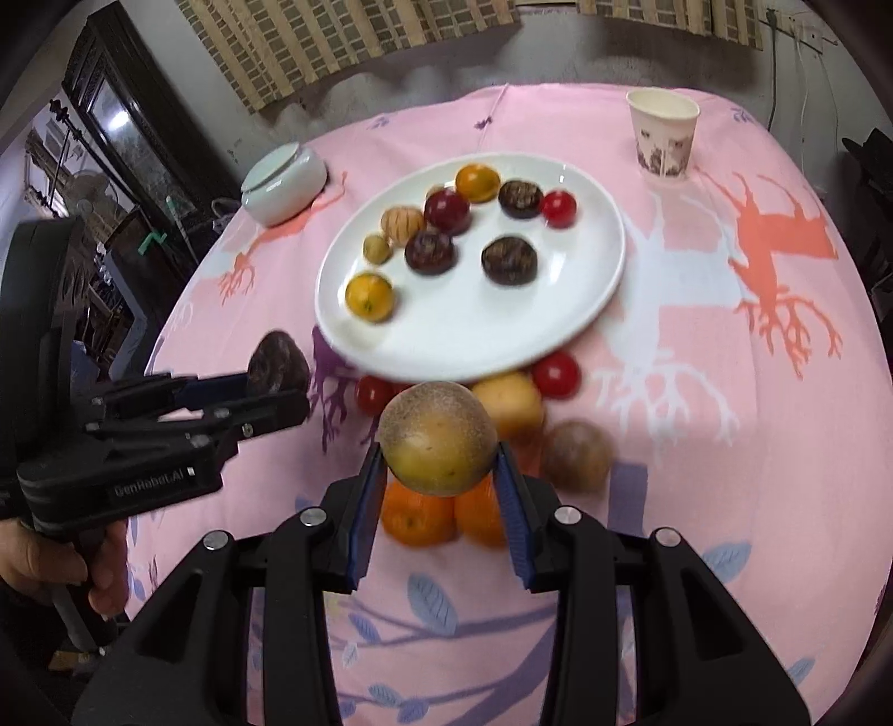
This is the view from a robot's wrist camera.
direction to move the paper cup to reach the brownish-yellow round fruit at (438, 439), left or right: left
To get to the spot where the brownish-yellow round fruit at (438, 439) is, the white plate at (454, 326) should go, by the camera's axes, 0.9 centimetres left, 5.1 centimetres down and 14.5 centimetres back.
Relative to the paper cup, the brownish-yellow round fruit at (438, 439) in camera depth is closer.
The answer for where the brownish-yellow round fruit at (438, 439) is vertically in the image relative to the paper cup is down.
